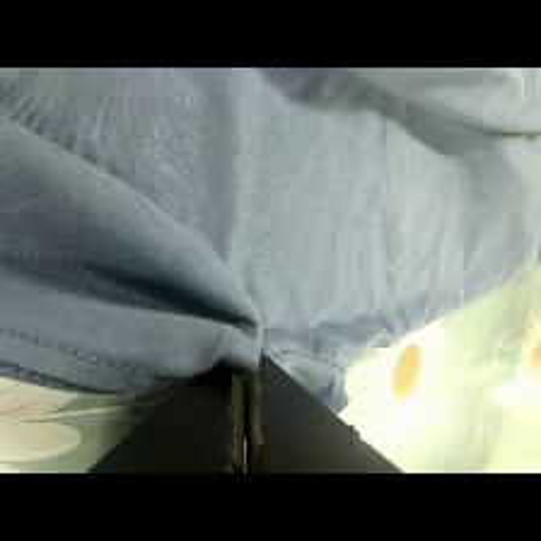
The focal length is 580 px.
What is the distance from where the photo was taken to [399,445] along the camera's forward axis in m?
0.43

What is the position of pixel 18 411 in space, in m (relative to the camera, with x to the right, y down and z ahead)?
(-0.079, 0.045, 0.196)

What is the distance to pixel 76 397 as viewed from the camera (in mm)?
211

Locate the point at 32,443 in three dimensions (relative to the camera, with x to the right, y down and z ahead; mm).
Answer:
(-77, 57, 203)

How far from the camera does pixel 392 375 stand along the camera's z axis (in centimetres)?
39.7

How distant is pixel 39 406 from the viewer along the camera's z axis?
0.20m

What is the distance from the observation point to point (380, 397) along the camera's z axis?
0.39m

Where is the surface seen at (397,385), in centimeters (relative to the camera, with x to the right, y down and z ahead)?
(10.2, 7.4, 40.5)

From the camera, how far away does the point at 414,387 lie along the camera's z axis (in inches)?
16.79

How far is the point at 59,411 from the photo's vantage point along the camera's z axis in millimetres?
208

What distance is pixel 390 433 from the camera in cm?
41.2

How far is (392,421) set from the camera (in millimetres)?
410
